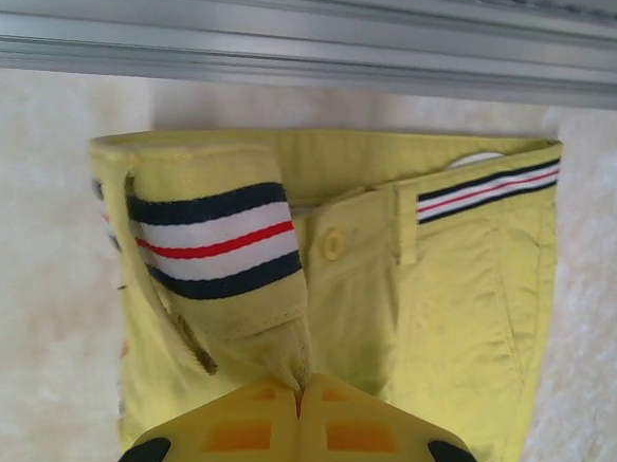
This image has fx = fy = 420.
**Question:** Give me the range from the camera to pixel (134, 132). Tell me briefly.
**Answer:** Around 7.5 inches.

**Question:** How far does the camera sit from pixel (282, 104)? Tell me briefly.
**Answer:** The depth is 8.5 inches.

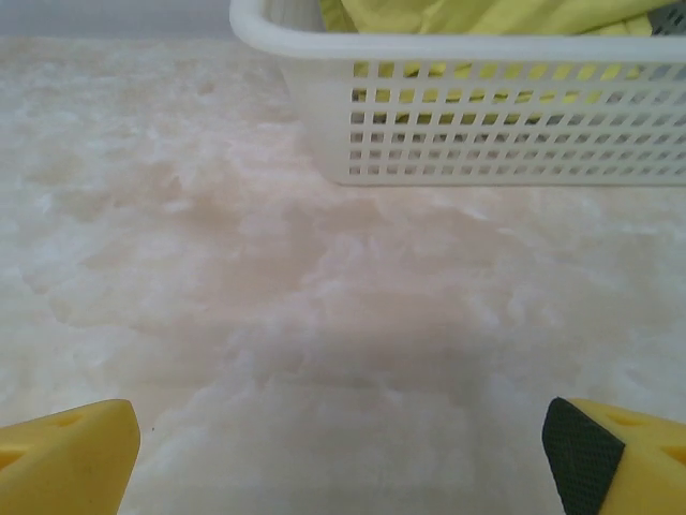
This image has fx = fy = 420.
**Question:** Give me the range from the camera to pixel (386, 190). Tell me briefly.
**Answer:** Around 10.2 inches.

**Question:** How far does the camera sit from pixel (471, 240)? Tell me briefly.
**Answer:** The depth is 9.2 inches.

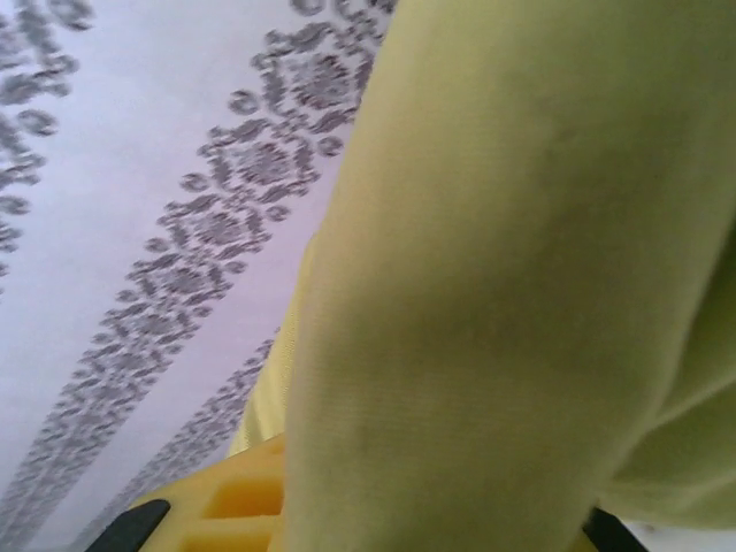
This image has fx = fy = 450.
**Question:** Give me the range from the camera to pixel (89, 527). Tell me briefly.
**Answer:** Around 27.4 inches.

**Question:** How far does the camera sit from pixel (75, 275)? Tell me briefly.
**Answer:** The depth is 11.7 inches.

